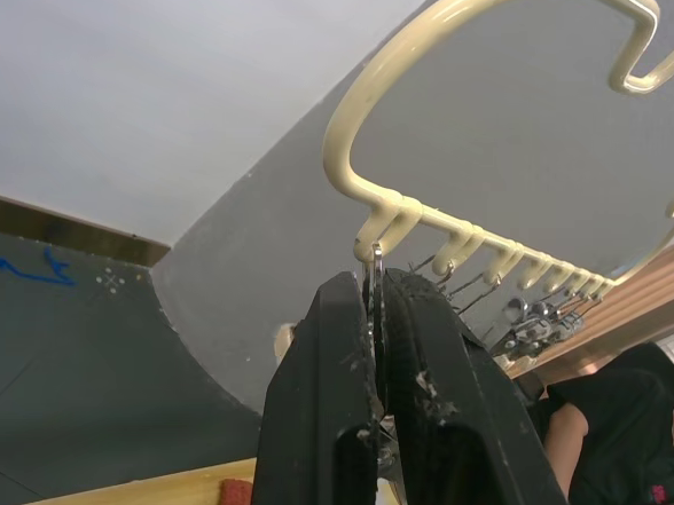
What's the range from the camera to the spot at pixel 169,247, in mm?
1227 mm.
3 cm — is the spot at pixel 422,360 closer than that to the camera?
No.
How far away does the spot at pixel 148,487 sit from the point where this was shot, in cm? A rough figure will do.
27 cm.
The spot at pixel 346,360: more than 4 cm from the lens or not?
Yes.
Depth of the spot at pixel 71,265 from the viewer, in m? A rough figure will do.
1.04 m.
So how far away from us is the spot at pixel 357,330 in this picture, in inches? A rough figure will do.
3 in.
